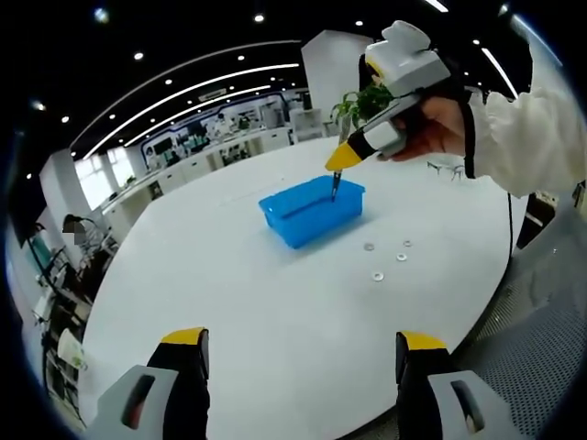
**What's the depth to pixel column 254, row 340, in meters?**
0.193 m

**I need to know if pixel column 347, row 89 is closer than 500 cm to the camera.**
yes

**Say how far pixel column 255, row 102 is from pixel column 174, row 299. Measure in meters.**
5.754 m

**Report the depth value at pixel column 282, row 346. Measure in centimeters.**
18.3 cm

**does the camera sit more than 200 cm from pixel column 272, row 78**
yes

